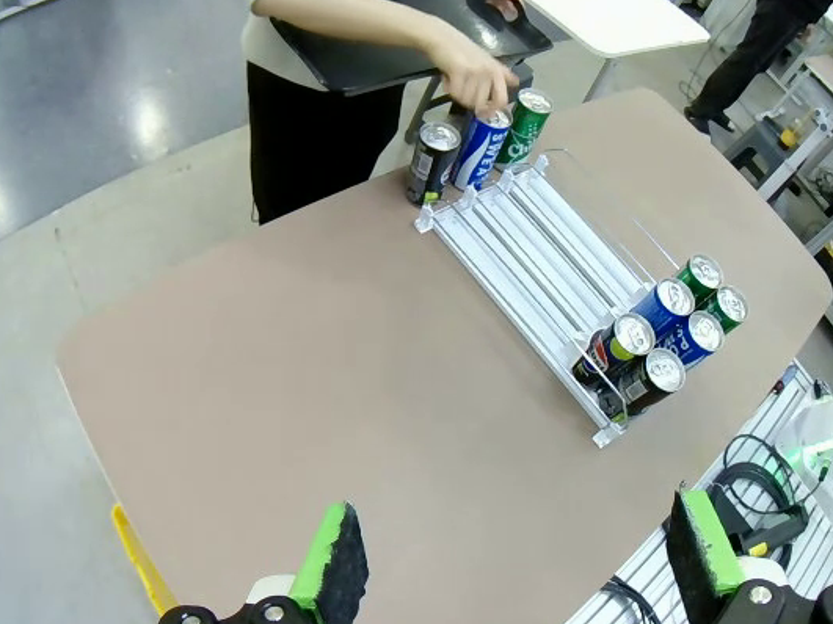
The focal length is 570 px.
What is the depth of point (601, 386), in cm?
68.0
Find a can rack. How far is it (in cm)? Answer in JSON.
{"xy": [546, 261], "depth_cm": 77.4}
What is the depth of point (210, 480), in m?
0.528
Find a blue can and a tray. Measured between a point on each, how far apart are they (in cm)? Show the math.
Blue can: at (695, 336), depth ≈ 61.4 cm
Tray: at (350, 68), depth ≈ 67.3 cm
Gap in the image plane ≈ 54.7 cm
Depth gap = 67.3 − 61.4 = 5.9 cm
Distance = √(gap in the image plane² + depth gap²) = √(54.7² + 5.9²) = 55.0 cm
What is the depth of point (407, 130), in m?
2.080
